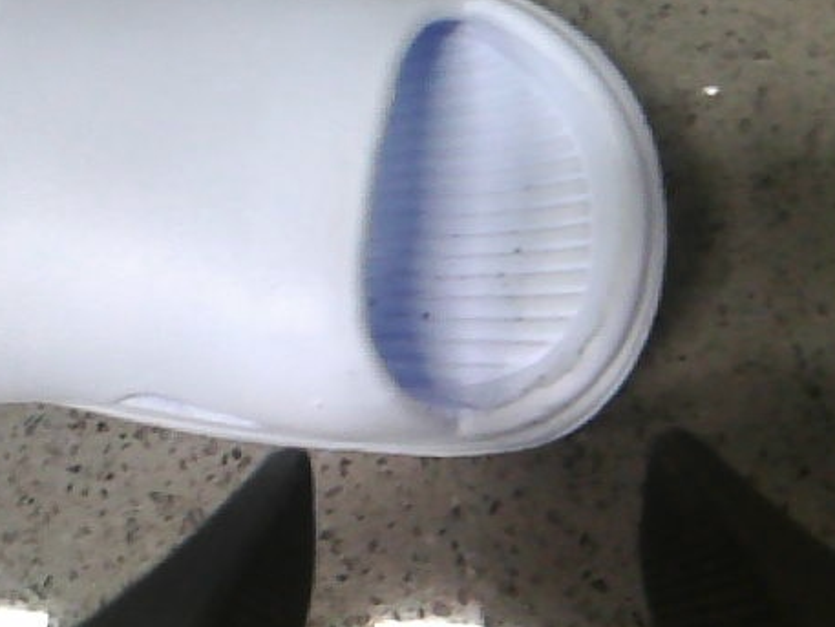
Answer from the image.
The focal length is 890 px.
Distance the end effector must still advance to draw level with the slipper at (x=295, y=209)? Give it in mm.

Approx. 48 mm.

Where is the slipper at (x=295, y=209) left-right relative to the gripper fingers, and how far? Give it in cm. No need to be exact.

3 cm to the left.

